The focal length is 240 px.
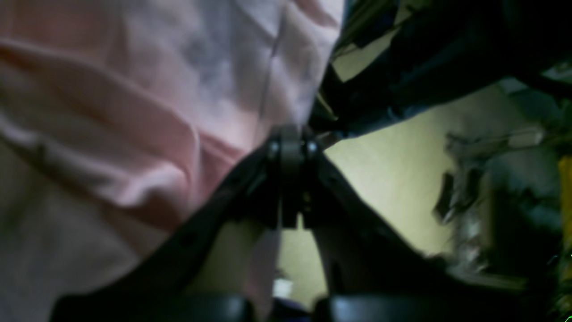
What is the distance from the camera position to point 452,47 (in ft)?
2.05

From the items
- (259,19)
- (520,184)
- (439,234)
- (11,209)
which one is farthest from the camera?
(520,184)

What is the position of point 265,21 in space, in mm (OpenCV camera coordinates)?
(-19, -105, 178)

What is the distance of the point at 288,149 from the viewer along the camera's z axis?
0.326ft

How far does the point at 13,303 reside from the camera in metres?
0.10

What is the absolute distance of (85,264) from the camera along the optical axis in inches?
4.69

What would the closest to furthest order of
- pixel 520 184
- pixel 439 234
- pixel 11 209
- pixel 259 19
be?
1. pixel 11 209
2. pixel 259 19
3. pixel 439 234
4. pixel 520 184

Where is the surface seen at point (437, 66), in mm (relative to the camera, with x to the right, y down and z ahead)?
(412, -272, 679)

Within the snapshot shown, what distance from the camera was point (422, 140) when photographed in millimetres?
1596

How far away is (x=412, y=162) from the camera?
150.3 cm

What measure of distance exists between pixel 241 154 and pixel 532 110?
331.8 centimetres

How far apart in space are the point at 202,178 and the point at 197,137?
0.082ft

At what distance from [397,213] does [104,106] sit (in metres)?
1.46

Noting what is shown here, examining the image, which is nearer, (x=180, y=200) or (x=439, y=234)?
(x=180, y=200)

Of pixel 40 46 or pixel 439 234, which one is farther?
pixel 439 234

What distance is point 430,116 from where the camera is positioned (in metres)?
1.68

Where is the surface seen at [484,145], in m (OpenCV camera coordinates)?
(1.295, -0.123, 1.612)

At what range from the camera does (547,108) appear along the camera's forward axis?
89.66 inches

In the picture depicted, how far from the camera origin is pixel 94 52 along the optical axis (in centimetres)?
12.1

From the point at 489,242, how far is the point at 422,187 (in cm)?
72.8

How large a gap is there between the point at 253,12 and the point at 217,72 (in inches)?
2.23

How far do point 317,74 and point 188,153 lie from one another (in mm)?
120

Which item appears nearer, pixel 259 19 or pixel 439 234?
pixel 259 19
